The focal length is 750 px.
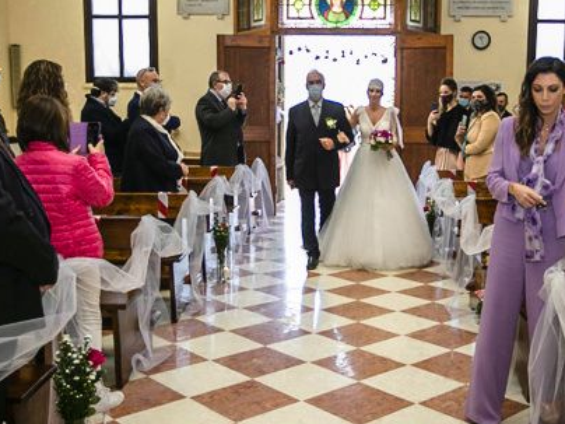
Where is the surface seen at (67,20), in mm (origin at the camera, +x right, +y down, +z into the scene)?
(-3239, -2906, 11674)

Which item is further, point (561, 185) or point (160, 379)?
point (160, 379)

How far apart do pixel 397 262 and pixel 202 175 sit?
203 centimetres

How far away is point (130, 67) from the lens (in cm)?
1172

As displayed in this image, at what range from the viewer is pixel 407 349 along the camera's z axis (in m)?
4.56

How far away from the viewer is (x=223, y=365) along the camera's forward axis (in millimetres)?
4327

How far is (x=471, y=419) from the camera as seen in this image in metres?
3.44

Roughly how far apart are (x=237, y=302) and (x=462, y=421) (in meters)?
2.48

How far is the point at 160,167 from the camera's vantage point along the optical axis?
5.37m

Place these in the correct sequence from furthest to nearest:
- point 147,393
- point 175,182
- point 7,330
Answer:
1. point 175,182
2. point 147,393
3. point 7,330

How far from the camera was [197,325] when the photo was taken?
16.8 feet

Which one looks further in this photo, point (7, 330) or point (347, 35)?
point (347, 35)

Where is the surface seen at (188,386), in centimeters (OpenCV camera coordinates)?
(-49, 91, 401)

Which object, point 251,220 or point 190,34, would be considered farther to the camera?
point 190,34

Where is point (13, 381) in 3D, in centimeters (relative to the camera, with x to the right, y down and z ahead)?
(-99, 62, 287)

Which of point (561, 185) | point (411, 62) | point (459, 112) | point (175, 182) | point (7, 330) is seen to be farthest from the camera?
point (411, 62)

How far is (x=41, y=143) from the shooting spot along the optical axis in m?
3.39

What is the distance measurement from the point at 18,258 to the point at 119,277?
1379 mm

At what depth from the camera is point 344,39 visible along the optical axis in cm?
1361

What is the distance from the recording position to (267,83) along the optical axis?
10630 mm

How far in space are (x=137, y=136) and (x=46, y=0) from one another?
7342 millimetres

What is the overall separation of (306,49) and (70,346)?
989 cm

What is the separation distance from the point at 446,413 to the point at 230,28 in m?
8.79
